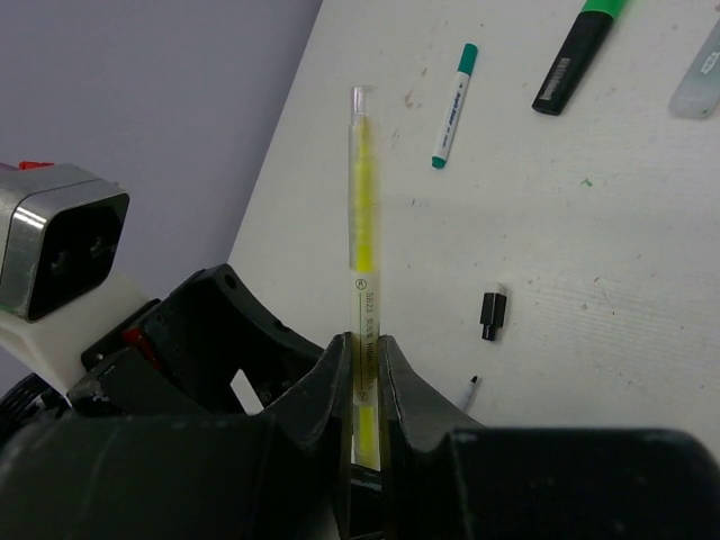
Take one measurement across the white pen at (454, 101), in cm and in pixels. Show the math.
Actual span ~ 12.4 cm
Endpoints: (436, 168), (471, 43)
Span in the image = sqrt((471 - 436)**2 + (168 - 43)**2) = 130 px
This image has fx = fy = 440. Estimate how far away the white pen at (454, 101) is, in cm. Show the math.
Depth = focal length * actual span / span in the image = 440 * 12.4 / 130 = 42.0 cm
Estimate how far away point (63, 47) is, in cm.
54.6
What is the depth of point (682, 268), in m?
0.243
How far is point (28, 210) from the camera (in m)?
0.128
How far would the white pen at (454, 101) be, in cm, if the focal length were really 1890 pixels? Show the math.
Depth = focal length * actual span / span in the image = 1890 * 12.4 / 130 = 180.3 cm
